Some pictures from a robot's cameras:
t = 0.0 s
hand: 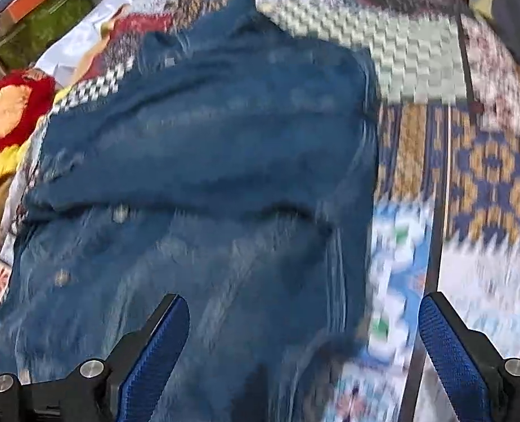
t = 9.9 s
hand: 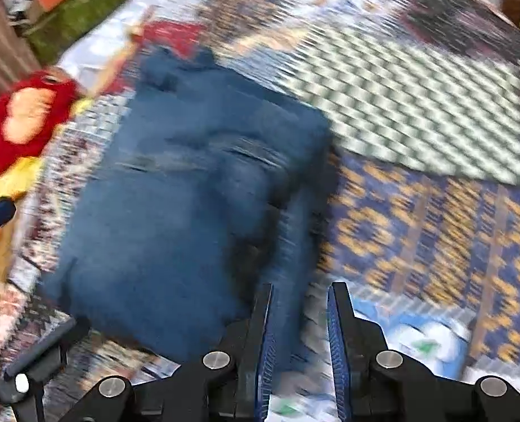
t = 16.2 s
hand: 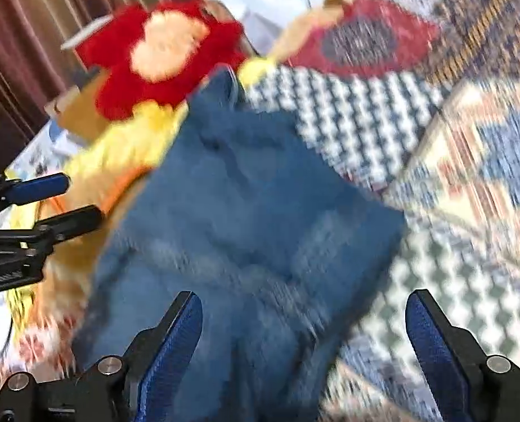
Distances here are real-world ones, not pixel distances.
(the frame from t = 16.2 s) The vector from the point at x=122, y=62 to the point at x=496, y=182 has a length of 58.3 cm.
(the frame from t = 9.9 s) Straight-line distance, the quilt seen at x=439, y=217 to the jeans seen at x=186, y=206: 20.3 cm.
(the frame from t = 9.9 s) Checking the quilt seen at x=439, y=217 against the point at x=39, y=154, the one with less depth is the quilt seen at x=439, y=217.
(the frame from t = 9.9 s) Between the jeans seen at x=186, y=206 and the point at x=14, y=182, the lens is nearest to the jeans seen at x=186, y=206.
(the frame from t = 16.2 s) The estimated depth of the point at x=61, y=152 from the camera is 72.4 cm.
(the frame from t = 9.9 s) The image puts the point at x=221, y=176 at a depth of 23.8 cm.
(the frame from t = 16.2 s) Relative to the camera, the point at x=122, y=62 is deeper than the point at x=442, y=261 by 30.2 cm.
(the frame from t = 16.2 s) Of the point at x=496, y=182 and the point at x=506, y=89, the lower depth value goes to the point at x=496, y=182.
